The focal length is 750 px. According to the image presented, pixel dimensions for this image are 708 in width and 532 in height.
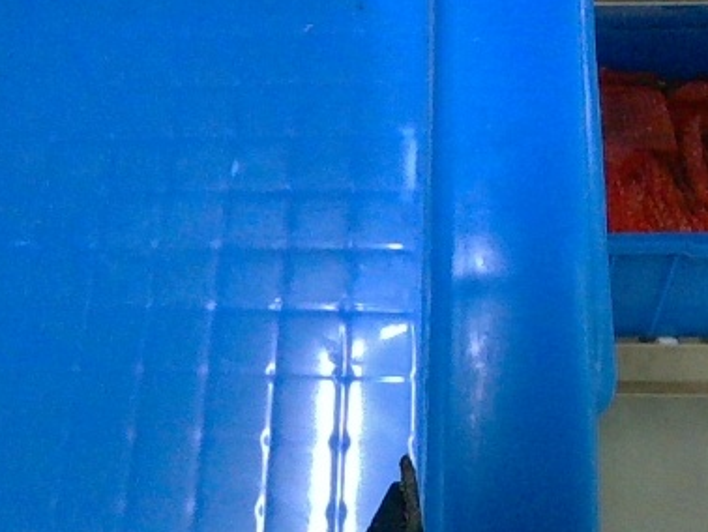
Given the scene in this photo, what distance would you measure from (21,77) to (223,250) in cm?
10.3

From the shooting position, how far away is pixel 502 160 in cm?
7.7

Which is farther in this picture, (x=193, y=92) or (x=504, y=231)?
(x=193, y=92)

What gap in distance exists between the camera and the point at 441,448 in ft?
0.23

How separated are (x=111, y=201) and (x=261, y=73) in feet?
0.23

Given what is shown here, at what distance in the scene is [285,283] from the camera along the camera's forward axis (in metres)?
0.24

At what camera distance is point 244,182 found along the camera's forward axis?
0.26 m

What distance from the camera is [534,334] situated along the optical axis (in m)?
0.07

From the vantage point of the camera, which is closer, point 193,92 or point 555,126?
point 555,126

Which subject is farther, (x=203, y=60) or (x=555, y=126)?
(x=203, y=60)

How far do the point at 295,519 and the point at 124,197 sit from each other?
124mm

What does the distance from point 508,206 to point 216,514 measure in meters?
0.17

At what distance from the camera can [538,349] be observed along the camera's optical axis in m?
0.07

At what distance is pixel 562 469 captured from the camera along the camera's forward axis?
0.07 m

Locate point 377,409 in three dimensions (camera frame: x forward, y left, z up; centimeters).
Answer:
(22.5, -0.7, -4.4)

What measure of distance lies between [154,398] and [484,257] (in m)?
0.18

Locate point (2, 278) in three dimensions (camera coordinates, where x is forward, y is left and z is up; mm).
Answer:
(253, 117, -4)

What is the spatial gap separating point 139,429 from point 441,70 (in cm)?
18.3

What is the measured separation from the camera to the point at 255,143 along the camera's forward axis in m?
0.26

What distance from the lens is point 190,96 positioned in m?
0.27

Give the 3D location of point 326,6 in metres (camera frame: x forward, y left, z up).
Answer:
(0.278, 0.009, 0.093)
